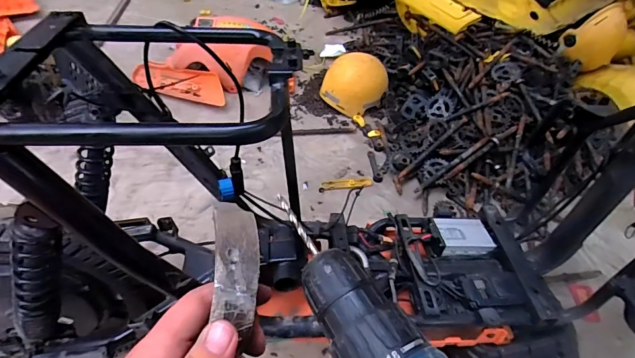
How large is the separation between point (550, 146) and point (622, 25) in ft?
1.884

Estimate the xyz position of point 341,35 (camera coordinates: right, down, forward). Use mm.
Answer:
(110, -654, 1771)

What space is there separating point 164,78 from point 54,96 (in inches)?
42.84

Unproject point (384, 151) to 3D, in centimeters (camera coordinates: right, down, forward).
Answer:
(21.6, -8.8, 125.1)

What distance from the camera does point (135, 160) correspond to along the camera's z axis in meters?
1.158

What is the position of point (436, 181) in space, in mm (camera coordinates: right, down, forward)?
(352, 7, 1149)

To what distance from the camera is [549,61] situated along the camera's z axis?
4.391ft

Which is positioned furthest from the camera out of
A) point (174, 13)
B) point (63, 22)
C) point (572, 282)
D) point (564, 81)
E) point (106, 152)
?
point (174, 13)

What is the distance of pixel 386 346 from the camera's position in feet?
0.582

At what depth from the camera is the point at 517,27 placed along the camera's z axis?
1.497 metres

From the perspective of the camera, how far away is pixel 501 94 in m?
1.238

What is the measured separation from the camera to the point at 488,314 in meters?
0.579

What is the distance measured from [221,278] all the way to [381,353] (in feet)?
0.314

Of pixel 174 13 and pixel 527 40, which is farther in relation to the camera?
pixel 174 13

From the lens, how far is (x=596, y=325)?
939mm

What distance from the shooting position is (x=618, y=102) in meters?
1.522

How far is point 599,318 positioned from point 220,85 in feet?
4.188

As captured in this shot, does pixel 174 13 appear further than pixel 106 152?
Yes

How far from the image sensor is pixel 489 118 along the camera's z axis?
1213 millimetres

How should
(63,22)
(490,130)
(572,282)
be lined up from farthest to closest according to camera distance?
1. (490,130)
2. (572,282)
3. (63,22)

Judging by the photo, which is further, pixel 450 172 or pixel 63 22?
pixel 450 172

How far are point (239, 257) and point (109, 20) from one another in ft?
6.278

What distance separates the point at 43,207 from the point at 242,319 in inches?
9.80
